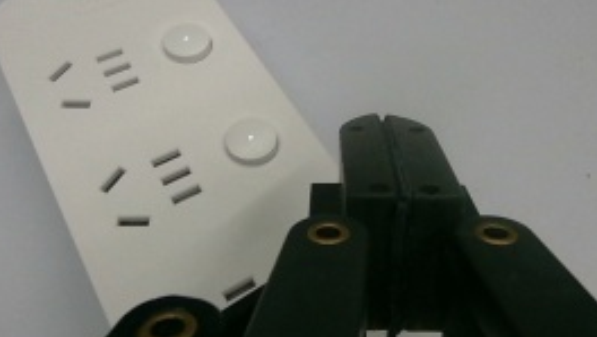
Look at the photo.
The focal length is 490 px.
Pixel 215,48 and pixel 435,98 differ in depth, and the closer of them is pixel 215,48.
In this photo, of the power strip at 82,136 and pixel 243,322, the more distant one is the power strip at 82,136.
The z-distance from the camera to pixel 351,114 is 0.189 m.
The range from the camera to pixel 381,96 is 0.195 m.
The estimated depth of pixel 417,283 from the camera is 0.083 m.
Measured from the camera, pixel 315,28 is 0.215 m away.
